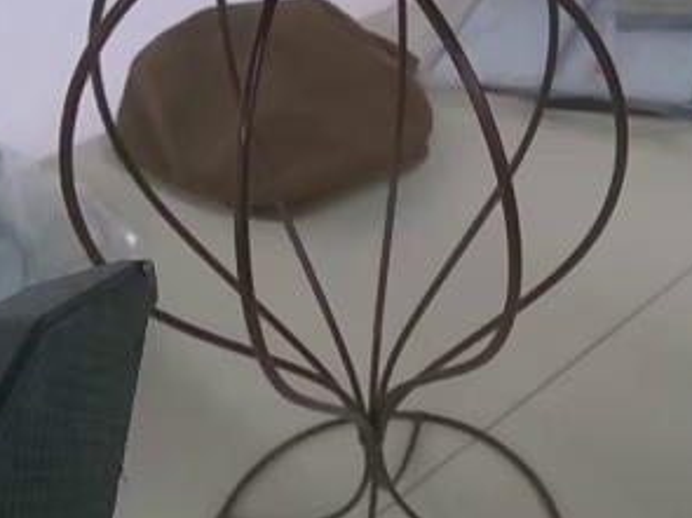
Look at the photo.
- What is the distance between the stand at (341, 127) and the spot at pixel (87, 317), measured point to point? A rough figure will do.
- 510 mm
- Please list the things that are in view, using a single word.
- Stand, cap, table, gripper
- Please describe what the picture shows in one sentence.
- A dark stand made of curved wires is positioned on a pale surface, with a brown fabric item behind it and a dark, angular gripper part at the lower left.
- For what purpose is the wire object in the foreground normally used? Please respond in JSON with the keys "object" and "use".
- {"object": "wire stand", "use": "holding and displaying an item such as a hat"}
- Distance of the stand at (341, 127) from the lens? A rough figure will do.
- 586 mm
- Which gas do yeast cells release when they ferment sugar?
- Carbon dioxide
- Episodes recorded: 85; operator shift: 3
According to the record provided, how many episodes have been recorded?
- 85 episodes
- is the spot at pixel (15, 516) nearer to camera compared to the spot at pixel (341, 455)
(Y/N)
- Y
